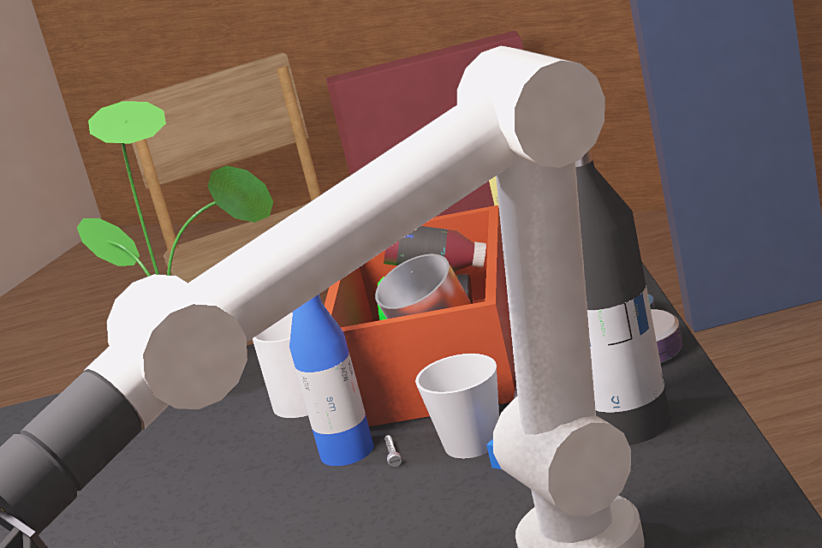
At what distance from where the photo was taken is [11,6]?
535.0cm

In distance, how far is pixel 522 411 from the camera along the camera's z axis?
138.9cm

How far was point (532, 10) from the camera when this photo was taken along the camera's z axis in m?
4.592

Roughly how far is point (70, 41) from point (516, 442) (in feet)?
14.197

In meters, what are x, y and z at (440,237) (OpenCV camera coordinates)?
(0.035, -0.043, 1.885)

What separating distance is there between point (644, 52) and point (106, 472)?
7.088 feet

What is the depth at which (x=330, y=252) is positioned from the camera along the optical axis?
1264 millimetres

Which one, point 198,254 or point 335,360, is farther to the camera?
point 198,254

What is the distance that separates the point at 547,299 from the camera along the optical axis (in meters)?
1.334

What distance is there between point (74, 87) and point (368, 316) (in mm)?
3738

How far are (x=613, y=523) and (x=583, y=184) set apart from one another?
32.9 centimetres

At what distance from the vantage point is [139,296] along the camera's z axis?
127.7 cm

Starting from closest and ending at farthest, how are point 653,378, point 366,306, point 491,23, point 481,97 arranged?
point 481,97 < point 653,378 < point 366,306 < point 491,23

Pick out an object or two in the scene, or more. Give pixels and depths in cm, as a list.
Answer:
- bottle (619,312): 156.3 cm

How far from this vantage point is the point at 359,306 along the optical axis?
196.5 centimetres

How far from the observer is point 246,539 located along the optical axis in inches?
63.64

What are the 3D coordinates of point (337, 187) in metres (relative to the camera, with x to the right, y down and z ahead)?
(-0.059, -0.070, 1.286)

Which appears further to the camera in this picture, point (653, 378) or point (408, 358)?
point (408, 358)
